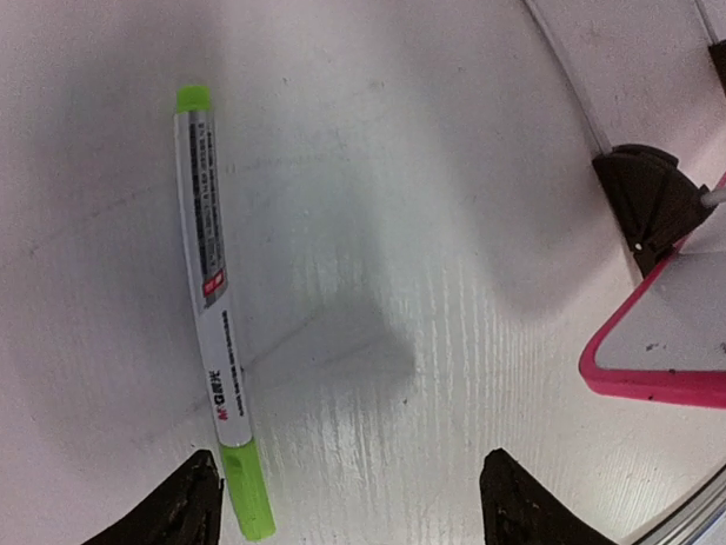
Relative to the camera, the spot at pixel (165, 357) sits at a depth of 10.7 centimetres.
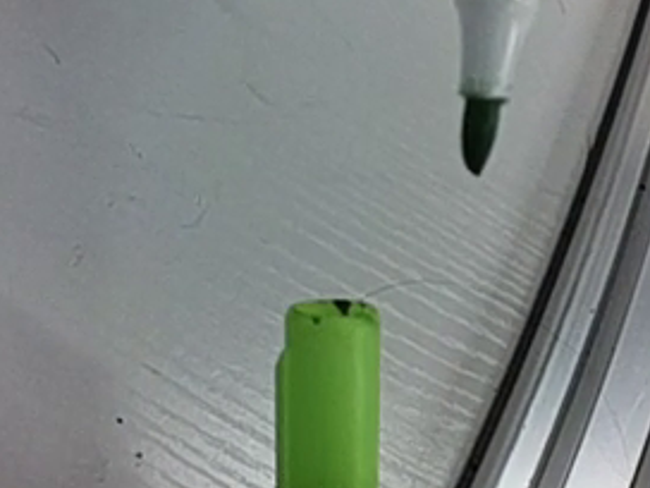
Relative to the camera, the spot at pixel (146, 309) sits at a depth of 18.7 centimetres.
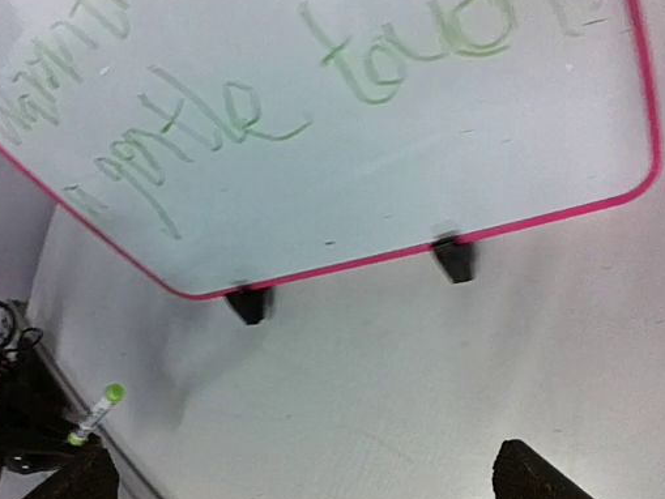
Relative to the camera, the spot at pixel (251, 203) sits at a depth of 23.8 centimetres.
